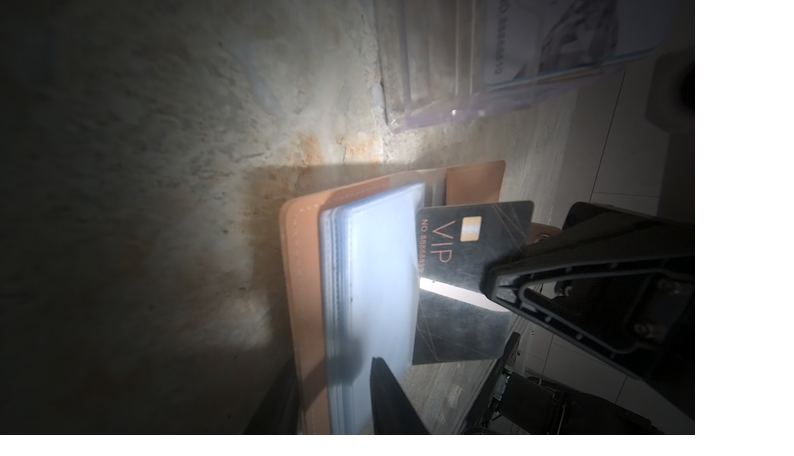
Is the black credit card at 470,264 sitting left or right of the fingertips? Right.
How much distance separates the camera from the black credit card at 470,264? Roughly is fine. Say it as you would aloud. One hundred eighteen millimetres.
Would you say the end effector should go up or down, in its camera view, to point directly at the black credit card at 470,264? Up.
